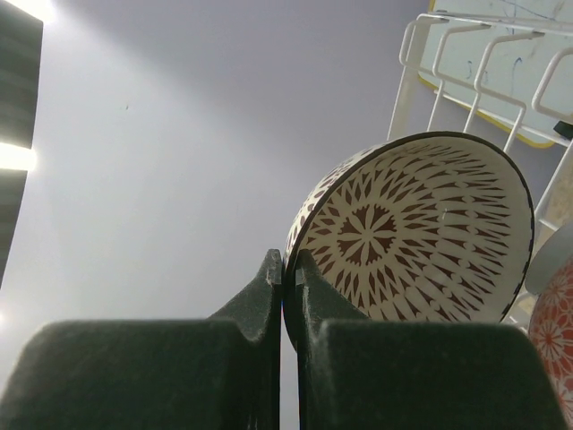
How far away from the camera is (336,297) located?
0.093 metres

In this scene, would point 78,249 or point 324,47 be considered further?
point 78,249

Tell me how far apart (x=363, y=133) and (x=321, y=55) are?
0.142 m

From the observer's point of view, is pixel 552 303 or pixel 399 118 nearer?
pixel 552 303

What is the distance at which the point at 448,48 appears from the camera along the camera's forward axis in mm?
452

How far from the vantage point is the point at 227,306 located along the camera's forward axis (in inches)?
3.43

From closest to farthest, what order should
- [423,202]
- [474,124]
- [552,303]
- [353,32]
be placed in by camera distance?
1. [552,303]
2. [423,202]
3. [474,124]
4. [353,32]

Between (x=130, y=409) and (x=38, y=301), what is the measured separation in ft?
2.878

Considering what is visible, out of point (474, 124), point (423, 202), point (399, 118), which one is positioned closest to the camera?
point (423, 202)

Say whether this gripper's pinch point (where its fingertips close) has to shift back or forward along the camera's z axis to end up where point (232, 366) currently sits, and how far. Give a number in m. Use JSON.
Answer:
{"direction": "back", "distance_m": 0.113}

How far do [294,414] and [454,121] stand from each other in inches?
20.84

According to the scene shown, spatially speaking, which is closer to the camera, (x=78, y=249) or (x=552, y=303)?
(x=552, y=303)

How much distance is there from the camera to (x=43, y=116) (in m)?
0.706

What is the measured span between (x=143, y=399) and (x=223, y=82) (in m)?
0.632

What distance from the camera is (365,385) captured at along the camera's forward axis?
0.031 metres

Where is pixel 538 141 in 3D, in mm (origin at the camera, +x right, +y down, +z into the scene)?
(306, -98, 432)

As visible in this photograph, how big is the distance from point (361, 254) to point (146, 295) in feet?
1.891

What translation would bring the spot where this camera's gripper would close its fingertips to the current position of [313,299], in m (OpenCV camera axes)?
(0.007, 0.005, -0.059)

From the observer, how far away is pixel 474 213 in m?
0.174

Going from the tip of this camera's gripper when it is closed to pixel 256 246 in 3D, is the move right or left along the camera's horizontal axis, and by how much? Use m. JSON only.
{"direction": "left", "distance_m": 0.060}

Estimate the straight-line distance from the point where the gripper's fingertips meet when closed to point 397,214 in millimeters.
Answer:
66

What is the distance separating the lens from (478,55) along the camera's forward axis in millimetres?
425

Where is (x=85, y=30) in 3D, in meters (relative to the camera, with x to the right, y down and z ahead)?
(-0.398, -0.364, 0.667)

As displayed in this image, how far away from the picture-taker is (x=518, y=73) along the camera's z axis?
0.402 meters

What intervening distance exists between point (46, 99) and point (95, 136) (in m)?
0.146

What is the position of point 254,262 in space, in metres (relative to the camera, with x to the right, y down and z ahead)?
(-0.064, 0.073, 0.598)

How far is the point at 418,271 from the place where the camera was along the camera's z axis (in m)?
0.186
